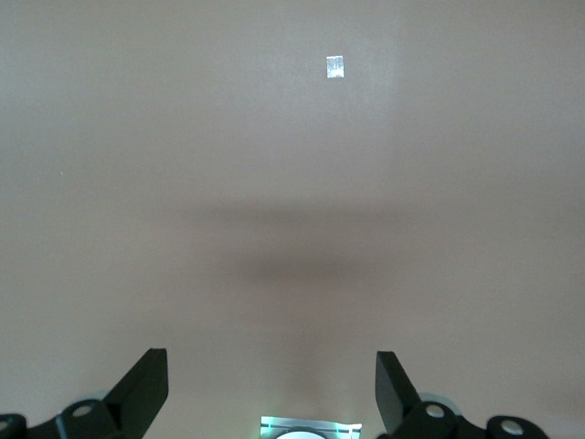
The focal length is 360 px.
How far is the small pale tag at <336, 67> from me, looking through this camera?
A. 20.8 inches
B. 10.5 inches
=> A
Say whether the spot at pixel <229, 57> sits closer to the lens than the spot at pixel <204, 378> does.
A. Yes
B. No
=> A
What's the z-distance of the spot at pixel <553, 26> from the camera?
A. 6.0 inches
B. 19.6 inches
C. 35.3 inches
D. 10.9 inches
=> B
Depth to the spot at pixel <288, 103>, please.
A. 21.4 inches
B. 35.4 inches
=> A
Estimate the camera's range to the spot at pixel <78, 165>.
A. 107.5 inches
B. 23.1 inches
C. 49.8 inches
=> B
